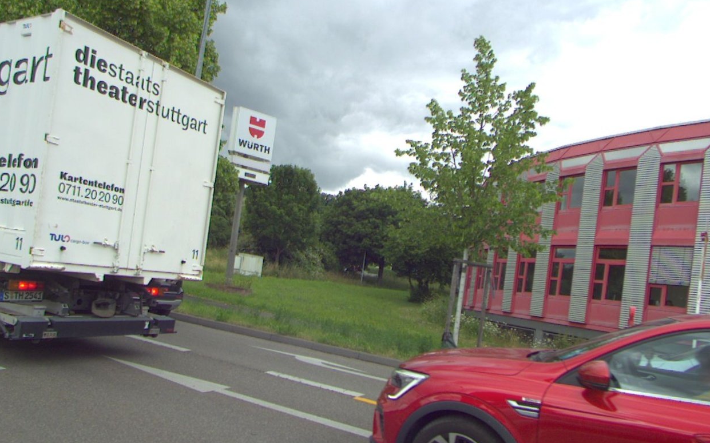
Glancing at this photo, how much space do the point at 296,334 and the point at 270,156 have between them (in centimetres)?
1751

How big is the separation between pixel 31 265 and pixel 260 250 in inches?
1781

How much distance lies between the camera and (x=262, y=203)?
4712 cm

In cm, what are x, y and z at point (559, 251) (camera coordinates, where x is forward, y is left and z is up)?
(2426, -845, -126)

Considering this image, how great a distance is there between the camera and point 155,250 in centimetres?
699

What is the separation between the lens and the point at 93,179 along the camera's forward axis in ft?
20.2

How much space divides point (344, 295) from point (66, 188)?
111 ft

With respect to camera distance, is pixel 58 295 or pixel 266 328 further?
pixel 266 328

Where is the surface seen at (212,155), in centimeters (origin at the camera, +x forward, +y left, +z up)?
(781, 199, 88)

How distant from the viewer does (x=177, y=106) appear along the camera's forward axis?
721 centimetres

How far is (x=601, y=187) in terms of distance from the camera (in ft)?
73.2

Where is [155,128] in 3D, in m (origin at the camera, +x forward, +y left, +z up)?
(6.90, 2.47, 1.11)

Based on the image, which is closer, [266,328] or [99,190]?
[99,190]

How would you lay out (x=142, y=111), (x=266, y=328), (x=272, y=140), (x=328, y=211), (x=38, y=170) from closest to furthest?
(x=38, y=170) < (x=142, y=111) < (x=266, y=328) < (x=272, y=140) < (x=328, y=211)

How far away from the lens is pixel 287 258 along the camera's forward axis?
52.4 m

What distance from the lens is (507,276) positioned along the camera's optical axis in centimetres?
2641

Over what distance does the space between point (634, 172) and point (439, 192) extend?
15.0 meters

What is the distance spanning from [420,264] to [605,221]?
2327cm

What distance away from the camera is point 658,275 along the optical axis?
1987 centimetres

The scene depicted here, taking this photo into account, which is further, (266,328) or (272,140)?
(272,140)

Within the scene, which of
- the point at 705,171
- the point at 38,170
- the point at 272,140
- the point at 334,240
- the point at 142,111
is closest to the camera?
the point at 38,170

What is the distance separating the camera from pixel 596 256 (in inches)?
866

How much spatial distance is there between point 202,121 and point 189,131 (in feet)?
0.86
